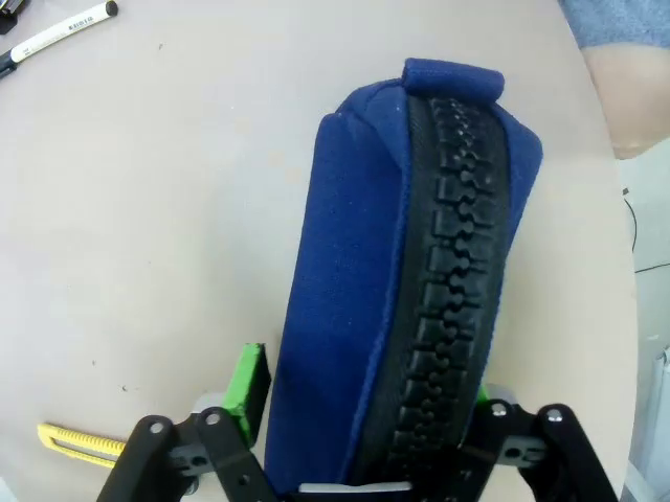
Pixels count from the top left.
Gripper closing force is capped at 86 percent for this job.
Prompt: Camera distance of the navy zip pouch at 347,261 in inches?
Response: 4.2

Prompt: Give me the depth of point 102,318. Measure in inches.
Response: 7.5

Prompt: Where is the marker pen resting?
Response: The marker pen is lying on the pale tabletop.

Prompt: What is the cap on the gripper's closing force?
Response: 86 percent

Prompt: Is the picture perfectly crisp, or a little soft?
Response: A little soft.

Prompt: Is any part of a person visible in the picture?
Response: Yes, at the upper right.

